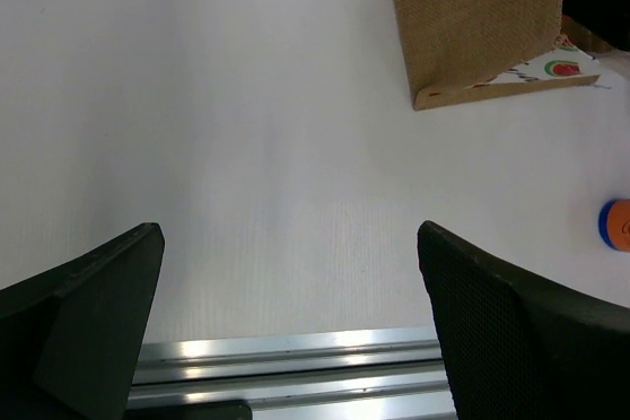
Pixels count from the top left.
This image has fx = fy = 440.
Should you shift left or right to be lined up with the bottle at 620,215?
Right
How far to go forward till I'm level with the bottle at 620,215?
17.6 cm
